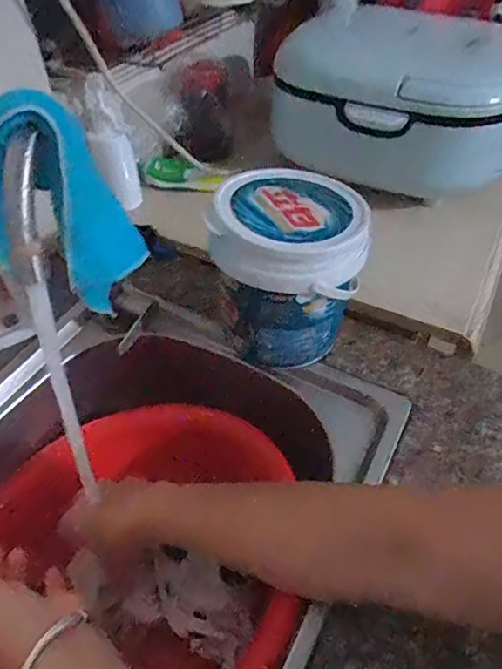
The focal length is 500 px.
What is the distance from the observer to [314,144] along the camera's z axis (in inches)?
26.43

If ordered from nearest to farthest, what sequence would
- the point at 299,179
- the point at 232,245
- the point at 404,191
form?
the point at 232,245 < the point at 299,179 < the point at 404,191

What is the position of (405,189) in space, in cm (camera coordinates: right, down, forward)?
(20.8, -19.6, 67.1)

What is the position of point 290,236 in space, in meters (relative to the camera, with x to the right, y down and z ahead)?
(0.032, -0.080, 0.408)

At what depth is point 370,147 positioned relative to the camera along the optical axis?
0.616 m

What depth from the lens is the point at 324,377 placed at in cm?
50.3

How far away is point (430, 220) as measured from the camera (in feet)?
2.346

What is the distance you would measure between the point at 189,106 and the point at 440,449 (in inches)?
21.90

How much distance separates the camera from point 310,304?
43.9cm

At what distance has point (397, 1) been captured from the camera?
0.796 meters

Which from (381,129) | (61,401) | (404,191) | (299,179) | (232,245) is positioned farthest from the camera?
(404,191)

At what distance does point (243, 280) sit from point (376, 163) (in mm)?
326

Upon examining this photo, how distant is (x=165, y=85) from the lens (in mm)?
668

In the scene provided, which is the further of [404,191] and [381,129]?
[404,191]

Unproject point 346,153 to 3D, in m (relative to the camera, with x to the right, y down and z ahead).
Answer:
(0.125, -0.237, 0.652)

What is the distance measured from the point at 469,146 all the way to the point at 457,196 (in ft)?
0.258

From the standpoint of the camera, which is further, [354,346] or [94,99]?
[94,99]

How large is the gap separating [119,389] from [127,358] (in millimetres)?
37

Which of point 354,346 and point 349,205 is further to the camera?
point 354,346

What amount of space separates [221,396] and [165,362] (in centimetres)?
7.6

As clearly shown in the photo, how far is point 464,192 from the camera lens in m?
0.644

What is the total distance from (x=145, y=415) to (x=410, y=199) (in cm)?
45.4

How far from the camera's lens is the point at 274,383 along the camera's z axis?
1.698 ft
